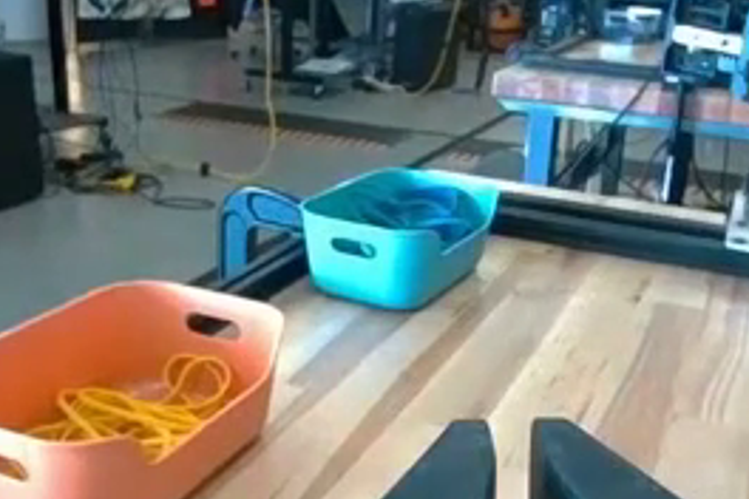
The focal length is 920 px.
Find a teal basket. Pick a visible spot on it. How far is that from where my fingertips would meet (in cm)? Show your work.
Where the fingertips would meet: at (519, 466), depth: about 11.0 cm
Teal basket: at (412, 208), depth: about 71.9 cm
Ahead = object depth - fingertip depth = 71.9 - 11.0 = 60.9 cm
Right of the fingertips: about -2.7 cm
Down from the fingertips: about -9.5 cm
Distance = sqrt(ahead^2 + right^2 + down^2) = sqrt(60.9^2 + (-2.7)^2 + (-9.5)^2) = 61.7 cm
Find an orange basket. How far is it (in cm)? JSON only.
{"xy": [72, 497], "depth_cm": 34.0}
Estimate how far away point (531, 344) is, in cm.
58.1
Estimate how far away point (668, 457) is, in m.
0.460
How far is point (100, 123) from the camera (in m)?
4.272
